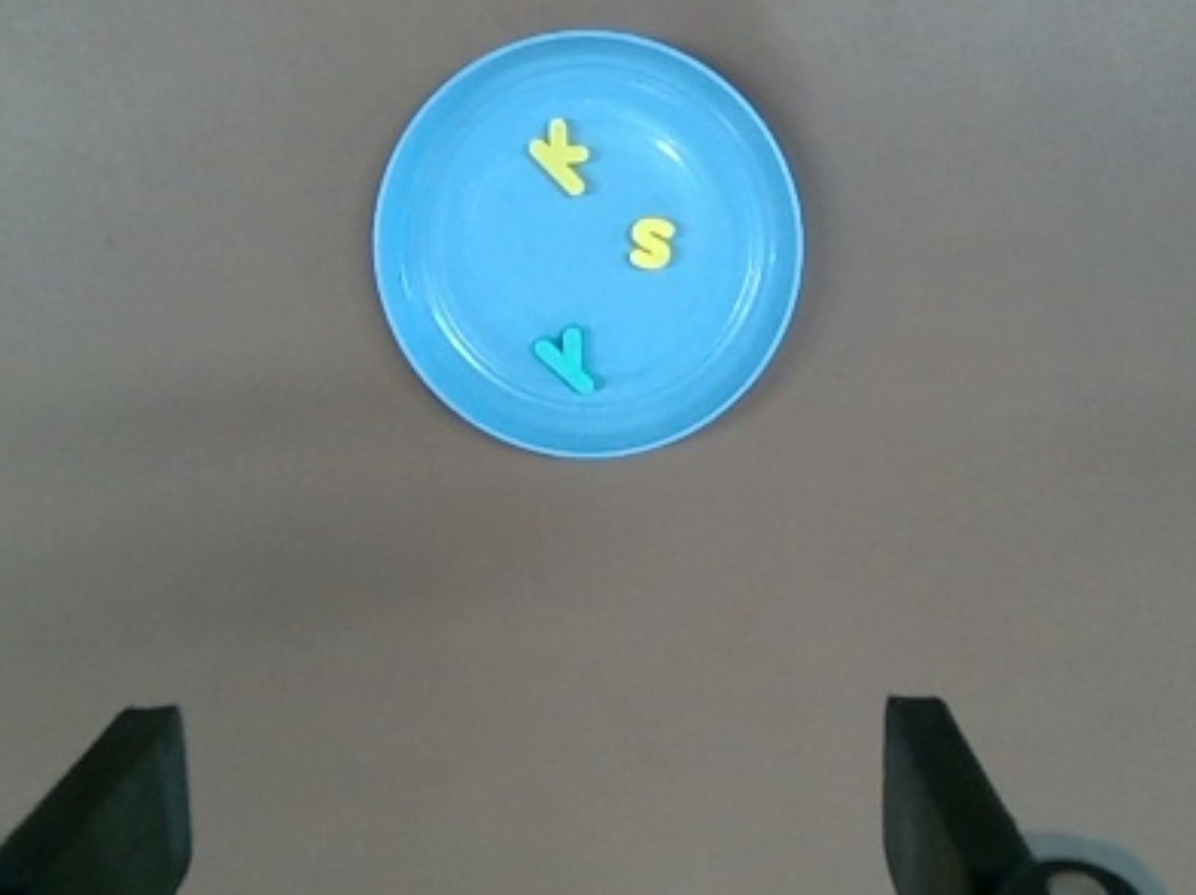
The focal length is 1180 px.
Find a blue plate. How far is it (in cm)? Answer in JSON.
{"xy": [582, 327], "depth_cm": 56.5}
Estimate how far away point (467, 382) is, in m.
0.56
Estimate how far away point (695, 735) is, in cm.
59.2
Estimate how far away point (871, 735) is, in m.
0.59
